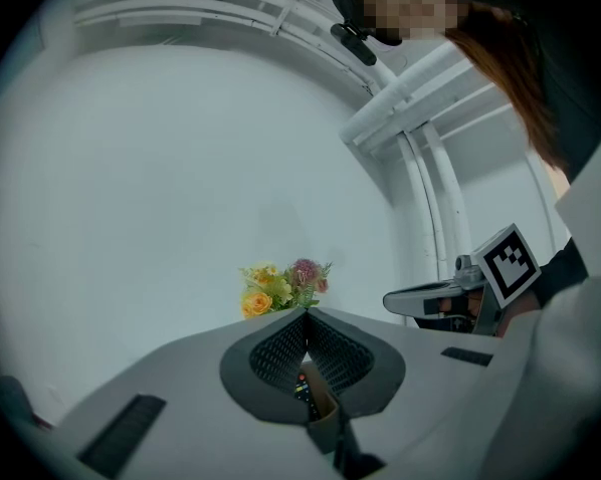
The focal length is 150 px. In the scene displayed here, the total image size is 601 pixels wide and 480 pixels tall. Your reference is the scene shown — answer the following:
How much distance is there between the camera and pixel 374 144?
3.189ft

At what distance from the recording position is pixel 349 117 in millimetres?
1093

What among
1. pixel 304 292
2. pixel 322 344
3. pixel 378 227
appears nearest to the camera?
pixel 322 344

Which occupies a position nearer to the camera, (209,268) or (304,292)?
(304,292)

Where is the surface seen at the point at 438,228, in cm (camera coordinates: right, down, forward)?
(75.6, -5.9, 65.4)

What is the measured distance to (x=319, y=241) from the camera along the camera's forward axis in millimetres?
710

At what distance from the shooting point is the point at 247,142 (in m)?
0.611

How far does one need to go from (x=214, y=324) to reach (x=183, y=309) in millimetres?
116

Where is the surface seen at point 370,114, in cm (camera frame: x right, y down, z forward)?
(44.1, -79.7, 74.1)

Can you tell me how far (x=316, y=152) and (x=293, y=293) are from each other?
79.0 centimetres

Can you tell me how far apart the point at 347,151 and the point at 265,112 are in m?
0.601

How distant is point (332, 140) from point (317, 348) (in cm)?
112.6

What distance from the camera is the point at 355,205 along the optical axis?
884 millimetres

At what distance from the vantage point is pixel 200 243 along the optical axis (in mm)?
470

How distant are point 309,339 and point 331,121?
1306 mm

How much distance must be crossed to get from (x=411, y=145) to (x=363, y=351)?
1.230m

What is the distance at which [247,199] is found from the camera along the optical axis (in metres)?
0.576

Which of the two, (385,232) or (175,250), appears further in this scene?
(385,232)

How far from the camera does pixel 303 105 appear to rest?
32.90 inches

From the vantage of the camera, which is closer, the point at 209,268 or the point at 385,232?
the point at 209,268

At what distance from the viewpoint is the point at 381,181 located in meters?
1.110

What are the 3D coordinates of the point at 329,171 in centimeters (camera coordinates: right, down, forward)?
(16.6, -40.2, 82.6)

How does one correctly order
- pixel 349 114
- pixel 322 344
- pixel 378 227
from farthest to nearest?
pixel 349 114
pixel 378 227
pixel 322 344
